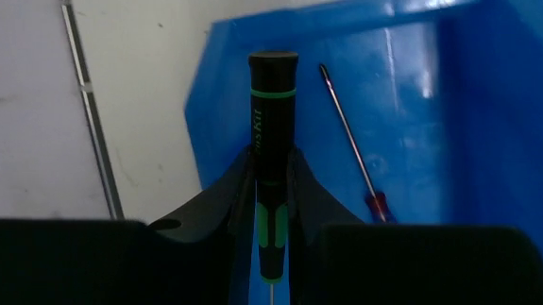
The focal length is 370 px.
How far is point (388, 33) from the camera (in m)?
0.24
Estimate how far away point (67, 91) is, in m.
0.29
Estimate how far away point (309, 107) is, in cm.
25.8
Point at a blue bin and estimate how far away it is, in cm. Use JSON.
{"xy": [421, 100], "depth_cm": 24.5}
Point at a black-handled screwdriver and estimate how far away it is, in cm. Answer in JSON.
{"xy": [272, 120], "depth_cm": 13.0}
